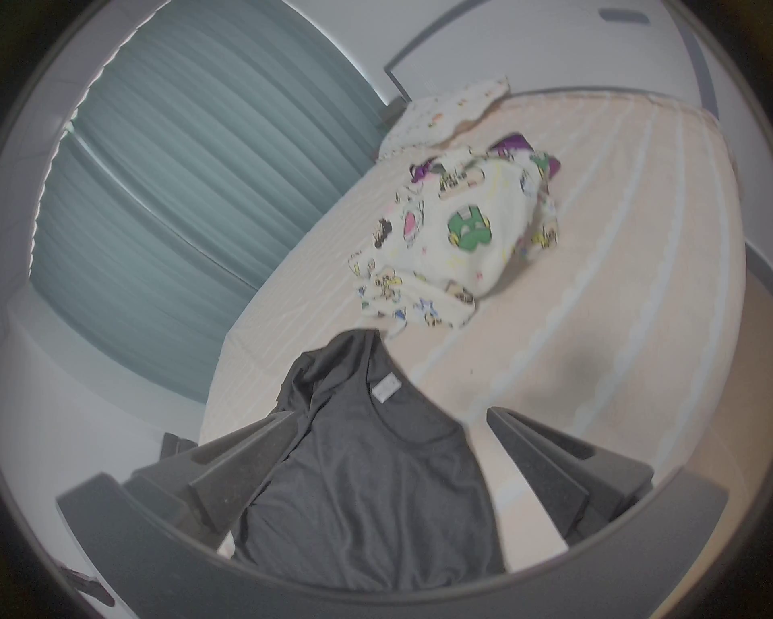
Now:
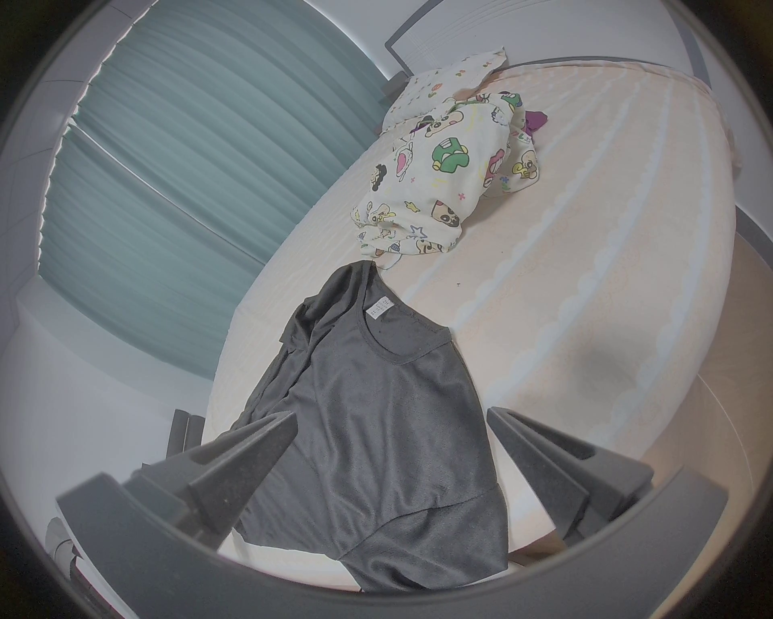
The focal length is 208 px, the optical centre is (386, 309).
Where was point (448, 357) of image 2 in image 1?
[463, 459]
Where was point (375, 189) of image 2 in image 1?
[377, 246]
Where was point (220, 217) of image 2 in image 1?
[212, 240]
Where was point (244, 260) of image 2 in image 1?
[235, 283]
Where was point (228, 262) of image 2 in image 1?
[219, 285]
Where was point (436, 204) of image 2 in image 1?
[451, 284]
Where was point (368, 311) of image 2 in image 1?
[374, 391]
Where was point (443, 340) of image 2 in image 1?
[458, 442]
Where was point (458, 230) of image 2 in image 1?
[471, 307]
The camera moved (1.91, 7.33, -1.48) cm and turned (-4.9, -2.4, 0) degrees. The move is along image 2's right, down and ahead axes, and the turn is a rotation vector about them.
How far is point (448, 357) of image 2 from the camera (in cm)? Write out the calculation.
Same point in image 1: (463, 459)
Lens distortion: too large to triangulate
Depth by eye ≈ 17.8 cm
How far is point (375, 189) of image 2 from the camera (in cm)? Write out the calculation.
Same point in image 1: (377, 246)
Lens distortion: too large to triangulate
Depth by eye ≈ 30.5 cm
